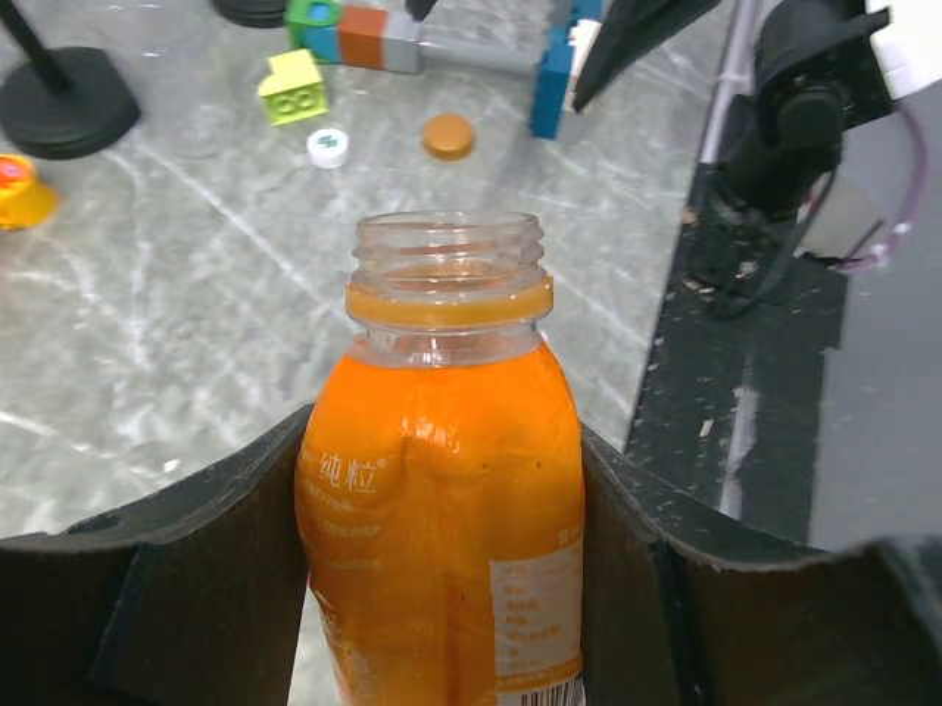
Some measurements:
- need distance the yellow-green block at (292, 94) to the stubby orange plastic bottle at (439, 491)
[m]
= 0.437
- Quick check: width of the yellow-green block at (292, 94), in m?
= 0.048
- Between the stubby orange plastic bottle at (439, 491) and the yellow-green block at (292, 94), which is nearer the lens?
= stubby orange plastic bottle
